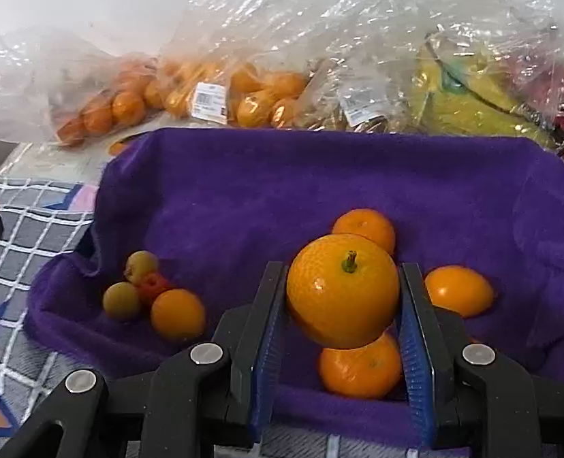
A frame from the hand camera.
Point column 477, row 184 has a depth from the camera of 28.7 cm.
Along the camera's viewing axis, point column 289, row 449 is 21.2 cm out.
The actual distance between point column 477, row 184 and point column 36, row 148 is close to 51.7 cm.
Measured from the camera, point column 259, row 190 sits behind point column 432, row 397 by 27.0 cm.
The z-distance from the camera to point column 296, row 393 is 19.7 cm.
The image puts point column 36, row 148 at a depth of 48.2 cm.
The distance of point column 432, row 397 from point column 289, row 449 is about 17.0 cm.
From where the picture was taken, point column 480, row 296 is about 21.7 cm away.
